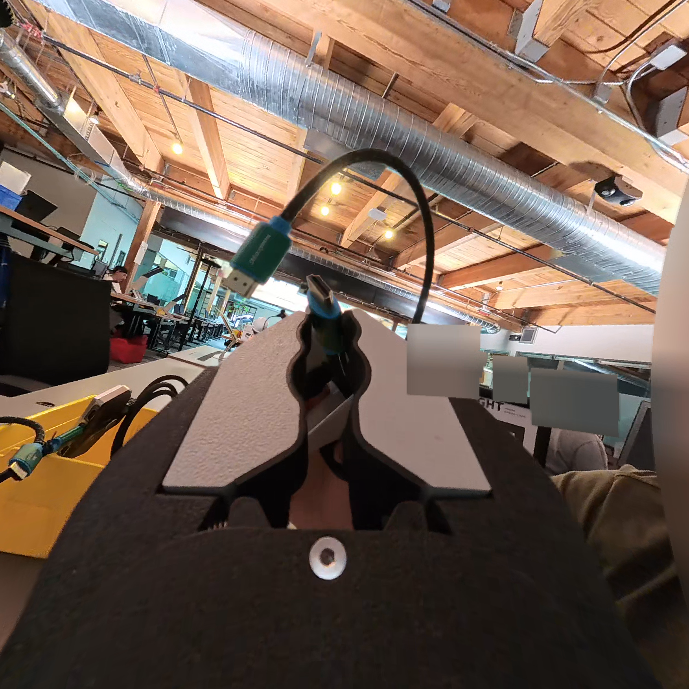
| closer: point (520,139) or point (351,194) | point (520,139) |
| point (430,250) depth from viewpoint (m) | 0.27 |
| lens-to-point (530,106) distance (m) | 2.12 |
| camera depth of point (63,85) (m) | 3.75 |
